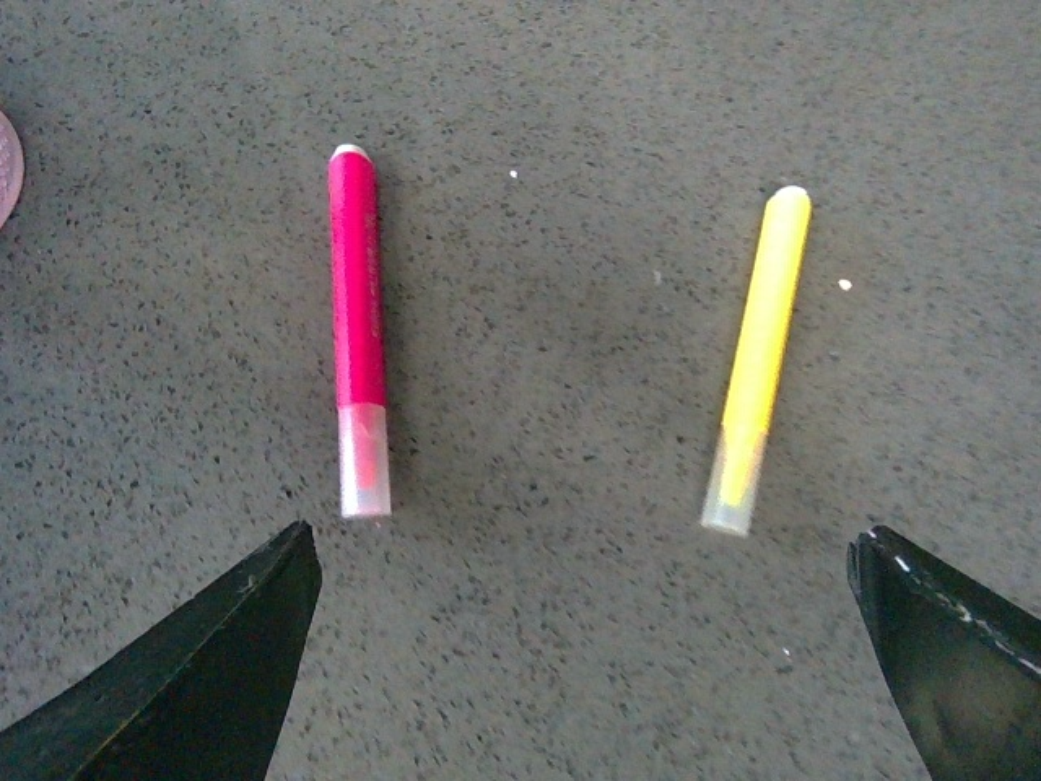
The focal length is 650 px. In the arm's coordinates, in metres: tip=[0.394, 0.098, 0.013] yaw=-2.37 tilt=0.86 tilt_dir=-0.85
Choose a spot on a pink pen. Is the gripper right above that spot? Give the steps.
Pink pen: at (352, 171)
Going straight down, the gripper lands at: (524, 585)
Gap right in the picture ≈ -0.063 m
Gap up in the picture ≈ 0.135 m
Picture right, in the arm's axes = (cos(yaw), sin(yaw)) = (cos(-2.37), sin(-2.37)) = (-0.717, -0.697)
Picture up, in the arm's axes = (-sin(yaw), cos(yaw)) = (0.697, -0.717)
Move = gap right × picture right + gap up × picture up = -0.063 × (-0.717, -0.697) + 0.135 × (0.697, -0.717) = (0.139, -0.053) m
Goal = tip + move = (0.394, 0.098) + (0.139, -0.053) = (0.533, 0.045) m
Distance to move = √(0.139² + (-0.053)²) = 0.149 m
Lined up (within 0.02 m)? 0.149 ≥ 0.02, so no
